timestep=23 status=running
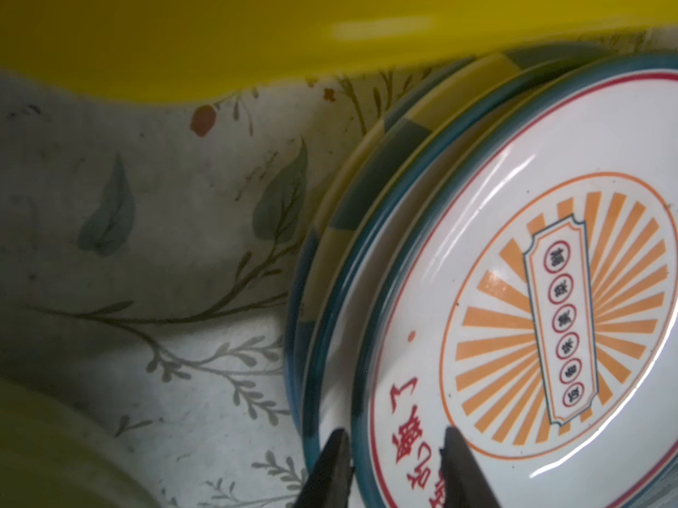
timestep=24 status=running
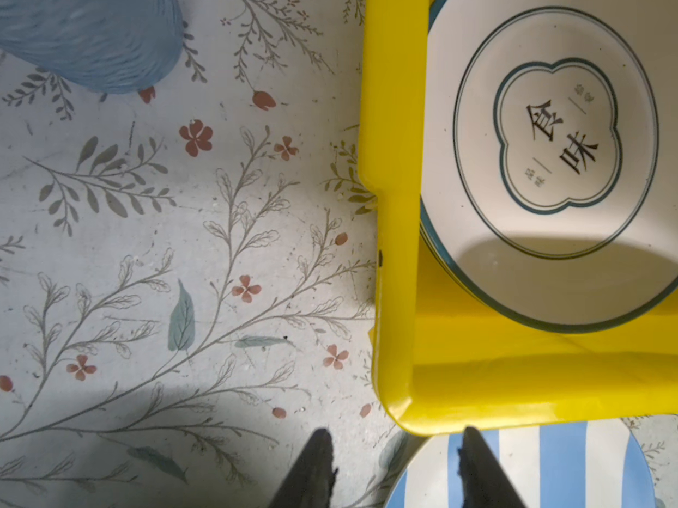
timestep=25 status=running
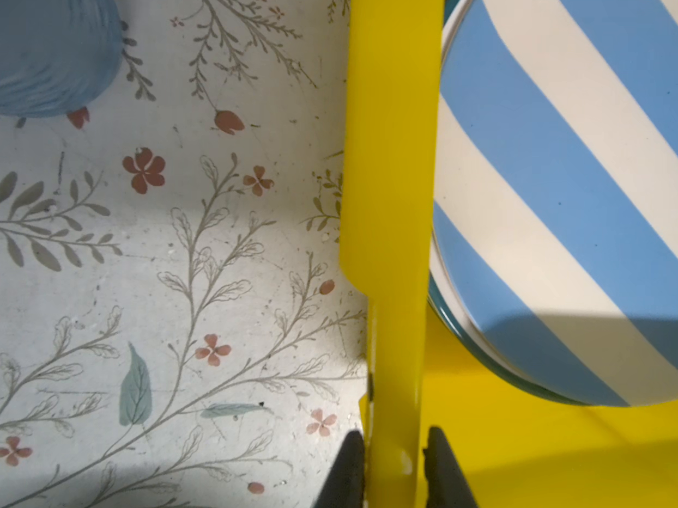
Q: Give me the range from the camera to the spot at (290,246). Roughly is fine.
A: 177mm
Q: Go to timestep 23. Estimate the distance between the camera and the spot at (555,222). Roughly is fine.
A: 121mm
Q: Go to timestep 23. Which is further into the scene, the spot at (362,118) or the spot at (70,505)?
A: the spot at (362,118)
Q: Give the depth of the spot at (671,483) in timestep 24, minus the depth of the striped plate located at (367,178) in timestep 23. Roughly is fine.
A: 143mm
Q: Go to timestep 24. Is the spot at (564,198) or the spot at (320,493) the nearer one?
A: the spot at (320,493)
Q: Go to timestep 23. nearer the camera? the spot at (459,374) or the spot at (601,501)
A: the spot at (459,374)
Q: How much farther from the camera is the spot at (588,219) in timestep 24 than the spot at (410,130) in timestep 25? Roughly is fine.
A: 117mm
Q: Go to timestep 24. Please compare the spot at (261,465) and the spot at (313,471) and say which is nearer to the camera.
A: the spot at (313,471)
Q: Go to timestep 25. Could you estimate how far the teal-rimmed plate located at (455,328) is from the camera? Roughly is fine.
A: 142mm
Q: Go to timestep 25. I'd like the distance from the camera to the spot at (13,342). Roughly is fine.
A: 175mm
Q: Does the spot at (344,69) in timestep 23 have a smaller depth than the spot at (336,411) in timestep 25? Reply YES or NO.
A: YES
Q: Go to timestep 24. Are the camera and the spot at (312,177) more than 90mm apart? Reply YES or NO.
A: YES
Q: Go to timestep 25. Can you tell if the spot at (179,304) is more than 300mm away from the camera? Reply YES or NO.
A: NO
